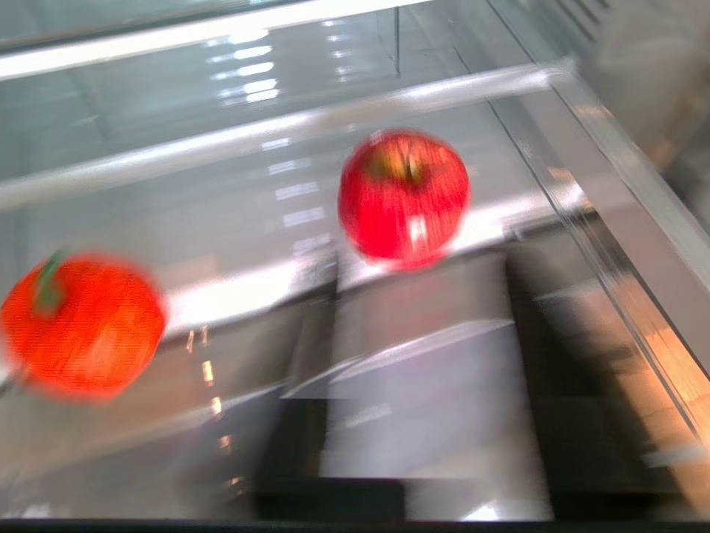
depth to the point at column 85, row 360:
26 cm.
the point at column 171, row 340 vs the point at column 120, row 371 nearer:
The point at column 120, row 371.
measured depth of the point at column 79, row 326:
26 cm.
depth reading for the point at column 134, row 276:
28 cm.
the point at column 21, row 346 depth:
25 cm.
